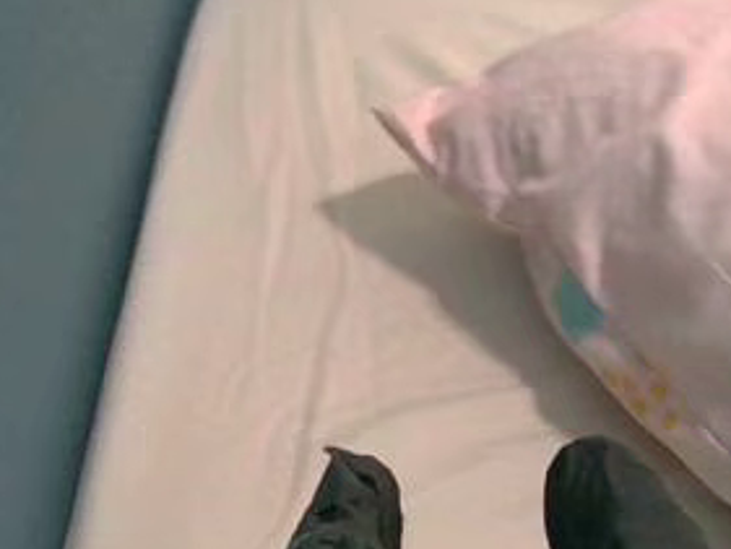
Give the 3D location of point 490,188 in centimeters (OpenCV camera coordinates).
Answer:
(6.4, -4.3, 55.9)

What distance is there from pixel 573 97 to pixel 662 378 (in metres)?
0.146

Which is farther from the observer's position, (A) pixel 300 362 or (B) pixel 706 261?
(A) pixel 300 362

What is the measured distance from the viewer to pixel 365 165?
0.725 meters

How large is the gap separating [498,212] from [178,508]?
0.224 meters

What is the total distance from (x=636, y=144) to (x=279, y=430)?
23.3 cm

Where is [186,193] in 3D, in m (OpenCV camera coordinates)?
(-0.119, -0.052, 0.715)

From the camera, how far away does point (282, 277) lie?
653 millimetres

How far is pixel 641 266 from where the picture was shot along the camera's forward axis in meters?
0.479

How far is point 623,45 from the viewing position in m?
0.529

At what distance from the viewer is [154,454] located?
56.2 cm

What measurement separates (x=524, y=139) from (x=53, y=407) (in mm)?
281

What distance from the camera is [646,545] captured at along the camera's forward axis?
0.263ft

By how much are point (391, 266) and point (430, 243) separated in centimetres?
3.0

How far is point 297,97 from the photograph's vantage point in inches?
30.92

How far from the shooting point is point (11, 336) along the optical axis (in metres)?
0.523

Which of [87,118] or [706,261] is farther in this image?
[87,118]

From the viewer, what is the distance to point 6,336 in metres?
0.516

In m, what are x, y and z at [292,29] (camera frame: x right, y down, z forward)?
(-0.057, -0.186, 0.844)

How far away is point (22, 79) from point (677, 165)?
1.080 feet
